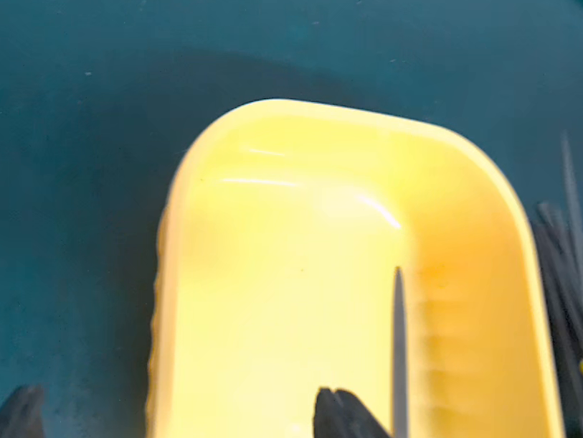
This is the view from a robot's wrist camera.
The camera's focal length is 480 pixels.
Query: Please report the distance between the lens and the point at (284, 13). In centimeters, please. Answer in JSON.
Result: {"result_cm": 27.4}
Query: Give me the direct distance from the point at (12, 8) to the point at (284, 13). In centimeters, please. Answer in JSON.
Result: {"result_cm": 15.0}
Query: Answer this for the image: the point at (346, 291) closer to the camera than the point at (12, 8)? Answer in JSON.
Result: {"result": false}
